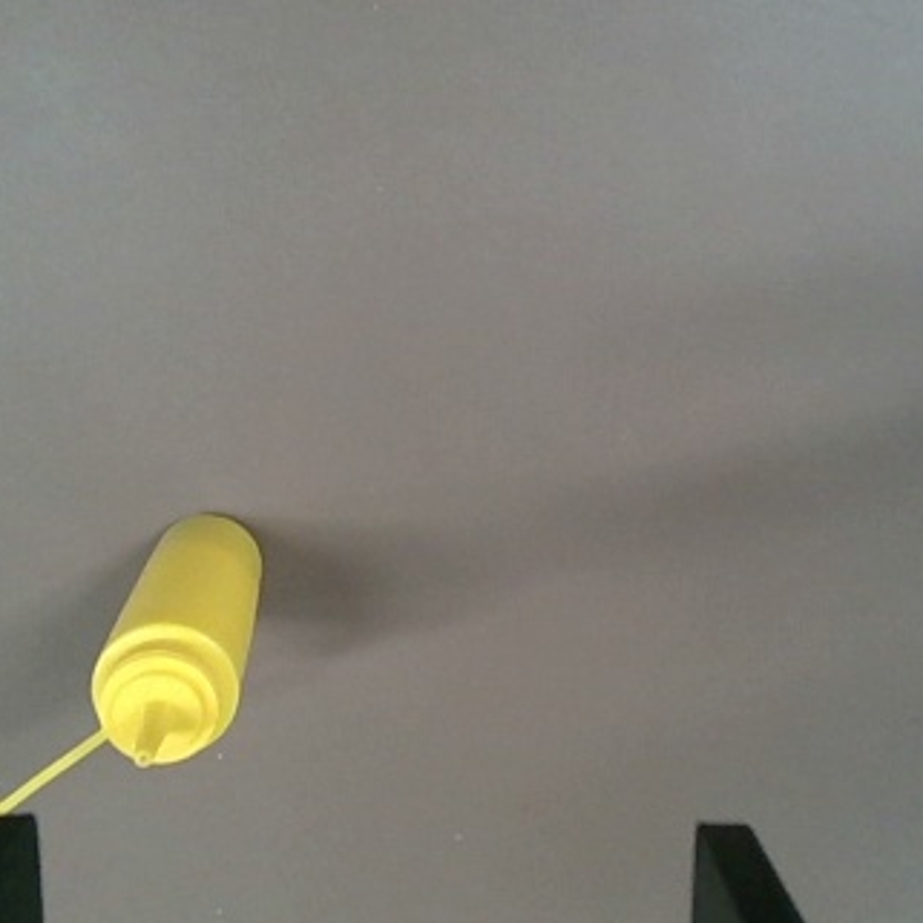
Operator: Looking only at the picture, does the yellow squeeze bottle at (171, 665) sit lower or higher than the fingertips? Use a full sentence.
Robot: The yellow squeeze bottle at (171, 665) is higher in the picture.
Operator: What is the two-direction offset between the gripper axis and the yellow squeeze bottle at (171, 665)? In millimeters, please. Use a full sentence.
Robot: The sideways and vertical offset from the gripper's axis to the yellow squeeze bottle at (171, 665) is 76 millimeters to the left and 34 millimeters down.
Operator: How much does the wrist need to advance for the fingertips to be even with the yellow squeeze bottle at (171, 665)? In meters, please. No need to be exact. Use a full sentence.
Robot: Ignoring sideways offset, the yellow squeeze bottle at (171, 665) is ahead of the fingertips along the gripper's pointing direction by 0.19 meters.
